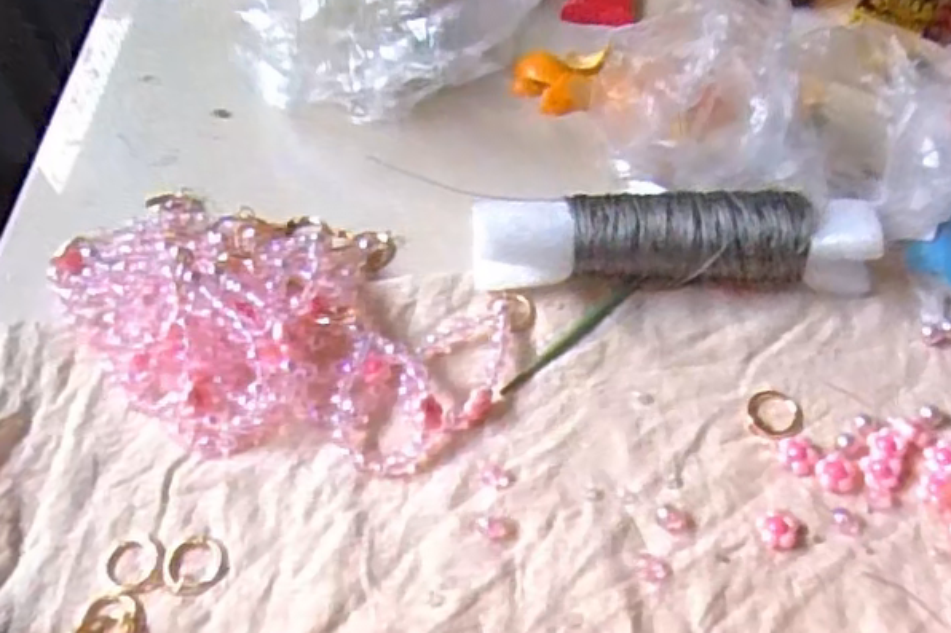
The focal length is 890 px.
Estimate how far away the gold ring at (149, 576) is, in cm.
35.4
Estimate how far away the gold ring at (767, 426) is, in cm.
37.9
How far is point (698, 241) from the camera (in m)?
0.391
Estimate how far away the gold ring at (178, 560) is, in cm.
35.2
